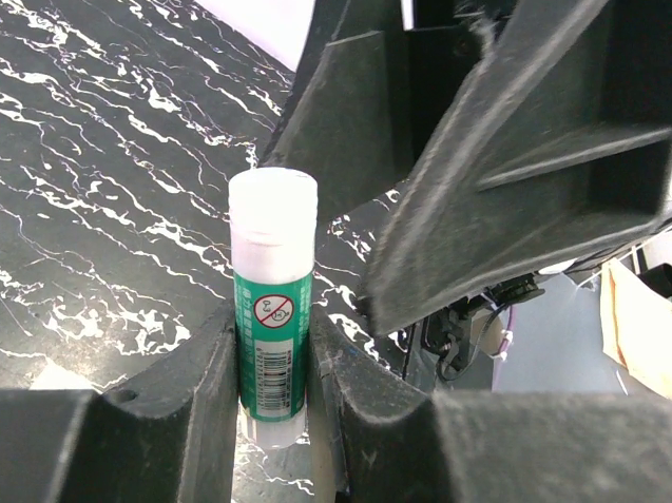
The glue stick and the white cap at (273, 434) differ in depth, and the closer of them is the glue stick.
